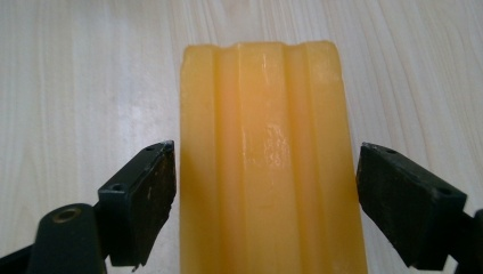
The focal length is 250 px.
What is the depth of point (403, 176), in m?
0.072
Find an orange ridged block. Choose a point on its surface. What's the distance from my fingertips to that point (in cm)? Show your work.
Where the fingertips would meet: at (260, 151), depth: about 11.2 cm
Orange ridged block: at (270, 217), depth: about 9.6 cm
Forward = object depth - fingertip depth = 9.6 - 11.2 = -1.6 cm
Right of the fingertips: about 0.3 cm
Down from the fingertips: about 2.5 cm
Straight-line distance = sqrt(forward^2 + right^2 + down^2) = sqrt((-1.6)^2 + 0.3^2 + 2.5^2) = 3.0 cm
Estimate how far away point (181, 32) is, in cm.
21.0
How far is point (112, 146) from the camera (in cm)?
19.1
